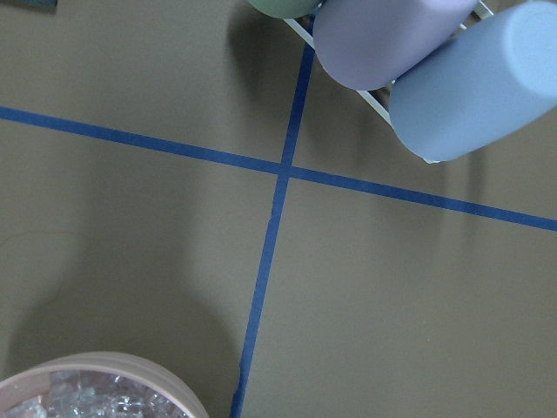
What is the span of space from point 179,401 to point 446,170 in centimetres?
28.9

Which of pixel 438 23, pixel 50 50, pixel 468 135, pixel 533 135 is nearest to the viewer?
pixel 438 23

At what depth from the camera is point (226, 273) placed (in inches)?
13.99

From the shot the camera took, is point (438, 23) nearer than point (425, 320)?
Yes

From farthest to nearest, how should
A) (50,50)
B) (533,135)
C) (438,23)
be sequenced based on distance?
(533,135)
(50,50)
(438,23)

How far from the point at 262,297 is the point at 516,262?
0.239 metres

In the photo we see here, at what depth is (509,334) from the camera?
1.240 ft

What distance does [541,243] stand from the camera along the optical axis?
0.376 metres

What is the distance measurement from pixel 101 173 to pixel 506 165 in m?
0.362

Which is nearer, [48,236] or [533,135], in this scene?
[48,236]

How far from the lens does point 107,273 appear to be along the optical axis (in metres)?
0.347

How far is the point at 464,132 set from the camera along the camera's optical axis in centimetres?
25.2

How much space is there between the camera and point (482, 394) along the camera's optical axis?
37.9 cm

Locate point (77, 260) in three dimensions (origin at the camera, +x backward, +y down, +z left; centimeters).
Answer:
(-34.5, 4.6, 17.3)

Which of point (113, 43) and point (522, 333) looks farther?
point (522, 333)

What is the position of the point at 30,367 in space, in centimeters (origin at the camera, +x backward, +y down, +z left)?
(-34.7, 13.8, 21.5)

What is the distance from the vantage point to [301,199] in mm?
357

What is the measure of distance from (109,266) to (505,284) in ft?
1.178

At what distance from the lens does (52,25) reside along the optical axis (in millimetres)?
334

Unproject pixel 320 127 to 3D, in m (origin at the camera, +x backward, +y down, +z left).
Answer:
(-0.355, -0.071, -0.036)

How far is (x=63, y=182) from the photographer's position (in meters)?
0.341

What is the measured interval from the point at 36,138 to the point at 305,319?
279 mm

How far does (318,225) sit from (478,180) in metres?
0.152
